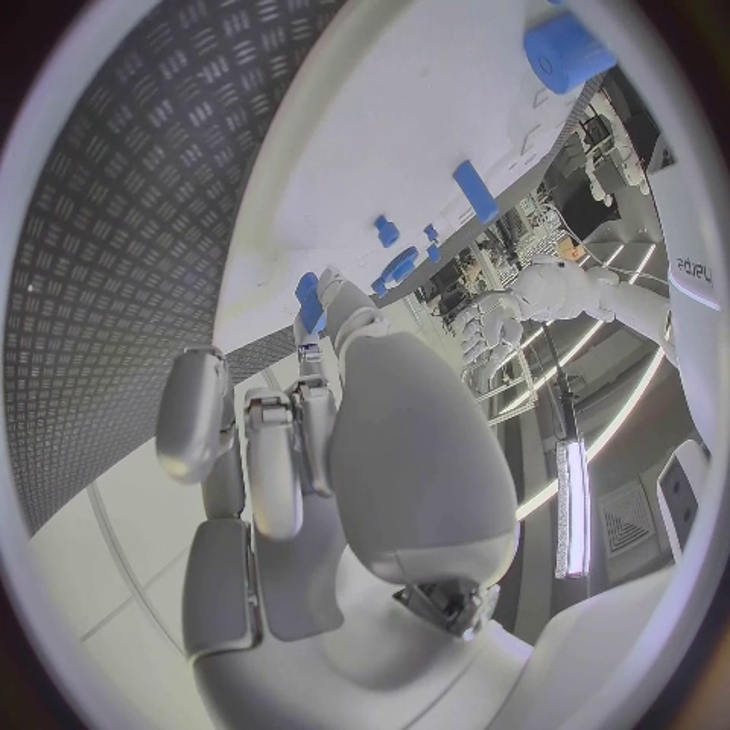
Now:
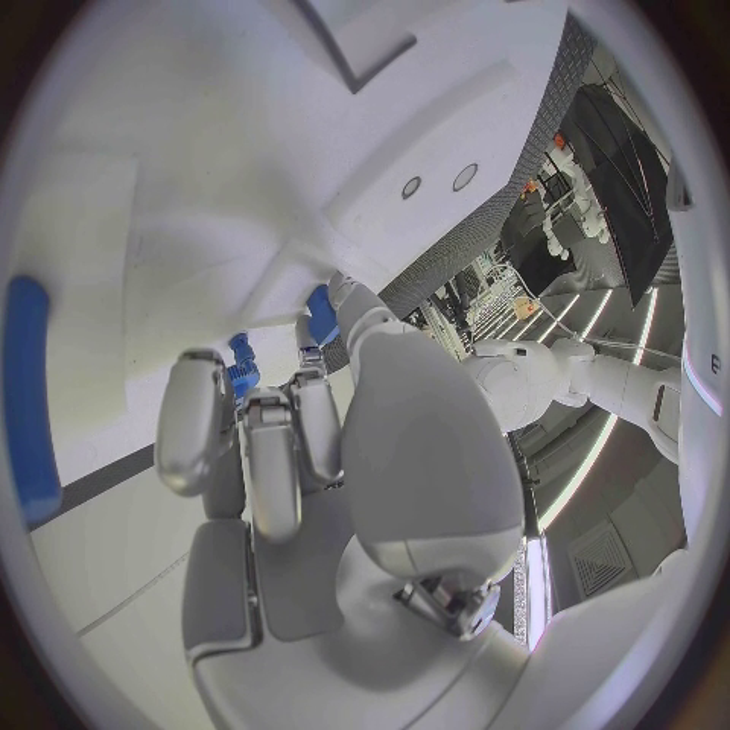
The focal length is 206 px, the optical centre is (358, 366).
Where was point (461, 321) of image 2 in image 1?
[511, 254]
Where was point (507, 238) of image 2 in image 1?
[549, 178]
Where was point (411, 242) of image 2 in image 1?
[498, 188]
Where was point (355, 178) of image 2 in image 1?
[496, 164]
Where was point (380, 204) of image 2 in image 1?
[498, 172]
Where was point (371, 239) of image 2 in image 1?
[488, 186]
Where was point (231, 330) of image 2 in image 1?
[429, 221]
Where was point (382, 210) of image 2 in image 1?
[497, 175]
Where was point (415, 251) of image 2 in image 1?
[497, 193]
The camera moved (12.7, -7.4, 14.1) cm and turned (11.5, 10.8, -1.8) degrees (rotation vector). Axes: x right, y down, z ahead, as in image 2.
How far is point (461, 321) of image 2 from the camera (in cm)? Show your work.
Same point in image 1: (511, 254)
Lens distortion: too large to triangulate
Depth by eye ~ 69.6 cm
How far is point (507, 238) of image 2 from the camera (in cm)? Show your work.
Same point in image 1: (549, 178)
Lens distortion: too large to triangulate
Depth by eye ~ 167.2 cm
